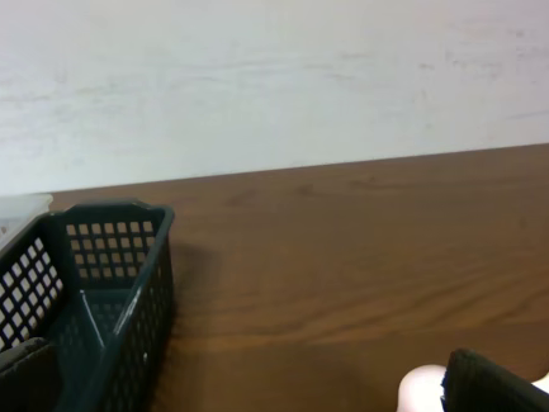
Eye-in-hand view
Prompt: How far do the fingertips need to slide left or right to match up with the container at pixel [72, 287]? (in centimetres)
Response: 17 centimetres to the left

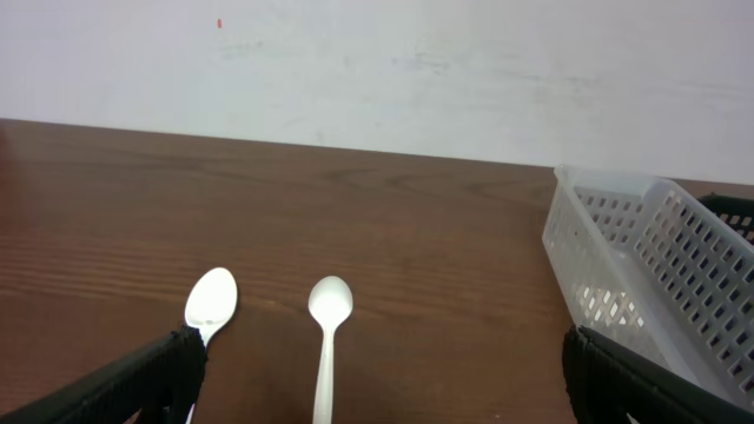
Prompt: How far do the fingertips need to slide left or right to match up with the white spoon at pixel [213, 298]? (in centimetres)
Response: 13 centimetres to the left

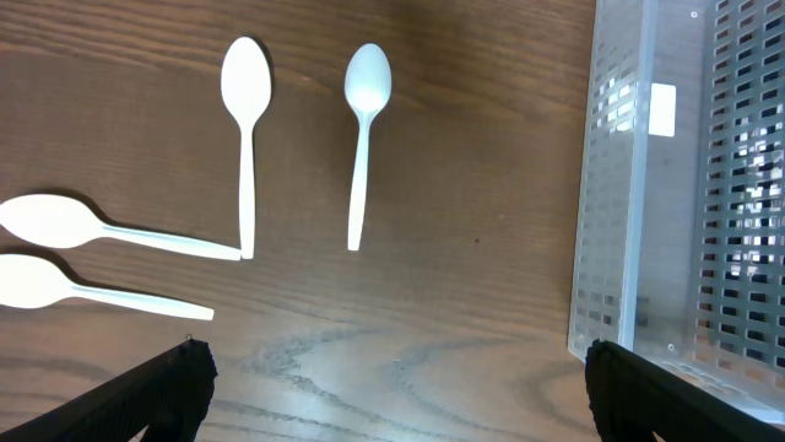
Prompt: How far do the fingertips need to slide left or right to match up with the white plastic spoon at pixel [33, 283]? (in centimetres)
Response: 27 centimetres to the left

